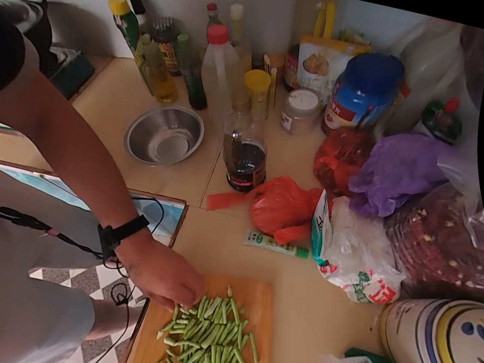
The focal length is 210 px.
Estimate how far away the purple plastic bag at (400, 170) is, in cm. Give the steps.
Edge pixels: (350, 207), (452, 146)
Real size ≈ 21.6 cm
Apparent size = √((452 − 350)² + (207 − 146)²) = 119 px
Distance from the camera = focal length × real size / apparent size = 210 × 21.6 / 119 = 38.1 cm
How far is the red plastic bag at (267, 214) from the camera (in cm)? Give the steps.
Edge pixels: (208, 195), (310, 234)
Real size ≈ 25.3 cm
Apparent size = √((310 − 208)² + (234 − 195)²) = 109 px
Distance from the camera = focal length × real size / apparent size = 210 × 25.3 / 109 = 48.7 cm
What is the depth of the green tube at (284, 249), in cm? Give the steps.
Edge pixels: (246, 236), (308, 252)
Real size ≈ 14.2 cm
Apparent size = √((308 − 246)² + (252 − 236)²) = 64 px
Distance from the camera = focal length × real size / apparent size = 210 × 14.2 / 64 = 46.6 cm
